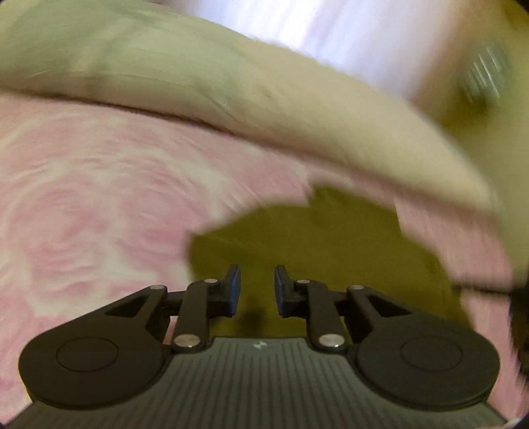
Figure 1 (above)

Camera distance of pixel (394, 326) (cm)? about 6.3 cm
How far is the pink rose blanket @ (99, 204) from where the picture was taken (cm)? about 20.1 cm
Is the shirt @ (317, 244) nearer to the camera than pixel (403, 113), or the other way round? the shirt @ (317, 244)
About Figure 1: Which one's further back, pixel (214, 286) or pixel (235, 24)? pixel (235, 24)
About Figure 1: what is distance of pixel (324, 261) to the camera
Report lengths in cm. about 24.4 cm
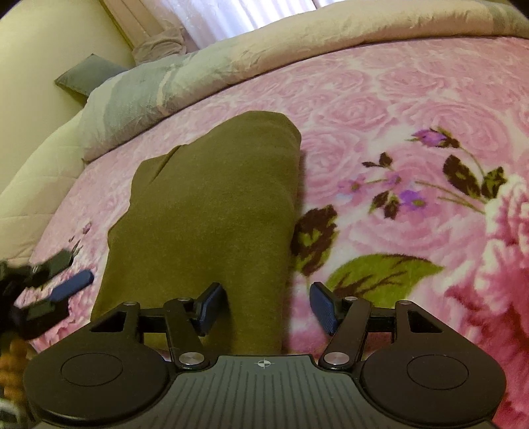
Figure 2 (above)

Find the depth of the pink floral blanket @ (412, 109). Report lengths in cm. about 24.5 cm
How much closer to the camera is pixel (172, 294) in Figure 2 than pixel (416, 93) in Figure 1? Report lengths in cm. 128.9 cm
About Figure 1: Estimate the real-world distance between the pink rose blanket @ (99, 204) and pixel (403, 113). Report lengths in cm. about 75.7 cm
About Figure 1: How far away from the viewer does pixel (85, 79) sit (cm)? about 27.6 cm
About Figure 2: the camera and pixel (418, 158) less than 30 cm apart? yep
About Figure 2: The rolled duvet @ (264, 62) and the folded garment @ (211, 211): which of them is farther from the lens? the rolled duvet
